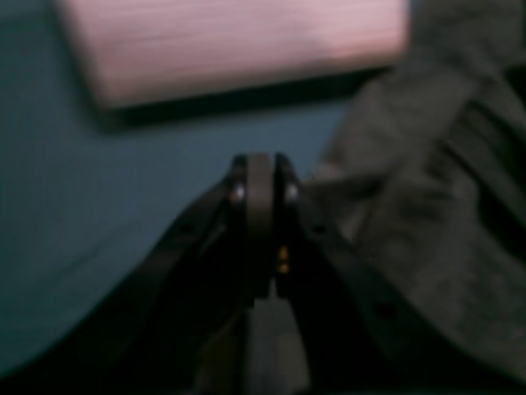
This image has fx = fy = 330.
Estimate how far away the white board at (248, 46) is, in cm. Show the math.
Physical size ≈ 14.0 cm
Endpoints: (73, 46), (406, 46)
Apparent size = 406 - 73 = 333 px
Distance = focal length * physical size / apparent size = 330 * 14.0 / 333 = 13.9 cm
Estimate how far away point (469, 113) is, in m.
0.14
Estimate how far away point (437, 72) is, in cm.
14.3
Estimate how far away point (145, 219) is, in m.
0.15
